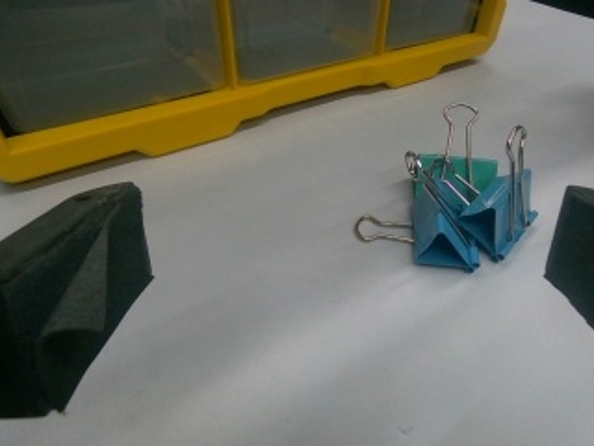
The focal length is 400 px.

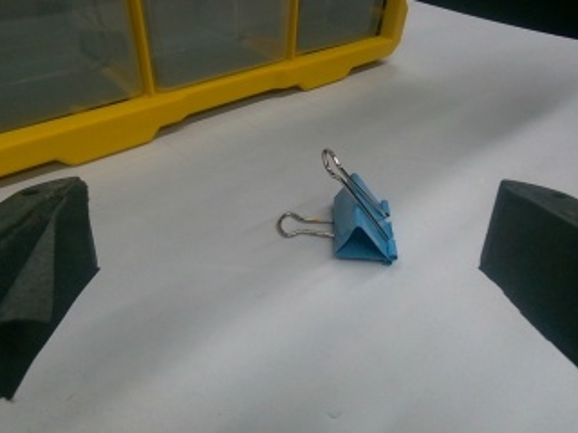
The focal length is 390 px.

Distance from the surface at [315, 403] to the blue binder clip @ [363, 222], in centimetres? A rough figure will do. ~8 cm.
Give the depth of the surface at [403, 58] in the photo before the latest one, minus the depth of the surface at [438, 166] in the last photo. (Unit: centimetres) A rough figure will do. 5 cm.
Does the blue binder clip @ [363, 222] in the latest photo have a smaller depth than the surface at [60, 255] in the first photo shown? No.
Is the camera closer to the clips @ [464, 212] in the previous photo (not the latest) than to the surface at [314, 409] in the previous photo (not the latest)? No.
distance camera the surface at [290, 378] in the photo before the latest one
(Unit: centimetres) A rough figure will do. ~14 cm.
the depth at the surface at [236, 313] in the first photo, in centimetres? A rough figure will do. ~16 cm.
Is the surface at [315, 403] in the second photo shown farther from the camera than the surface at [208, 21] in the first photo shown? No.
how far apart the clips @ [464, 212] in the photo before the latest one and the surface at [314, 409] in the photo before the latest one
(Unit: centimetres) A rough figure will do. ~11 cm.
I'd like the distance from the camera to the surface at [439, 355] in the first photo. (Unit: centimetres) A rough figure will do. ~15 cm.
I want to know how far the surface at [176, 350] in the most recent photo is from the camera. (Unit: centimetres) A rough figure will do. ~14 cm.
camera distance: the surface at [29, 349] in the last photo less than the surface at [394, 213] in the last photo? Yes.
